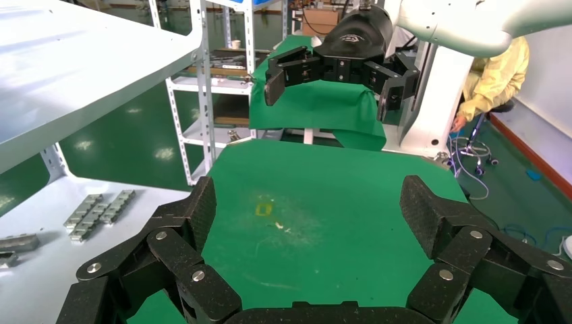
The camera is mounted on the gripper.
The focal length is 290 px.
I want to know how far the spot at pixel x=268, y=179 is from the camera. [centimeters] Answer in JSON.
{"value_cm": 64.6}

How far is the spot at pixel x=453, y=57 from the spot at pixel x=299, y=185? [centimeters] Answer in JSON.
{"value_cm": 132.4}

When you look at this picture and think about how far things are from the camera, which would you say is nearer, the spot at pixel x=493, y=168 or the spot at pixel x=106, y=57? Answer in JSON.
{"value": "spot at pixel x=106, y=57"}

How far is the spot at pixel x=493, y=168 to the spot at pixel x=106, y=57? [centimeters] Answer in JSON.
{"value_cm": 263.5}

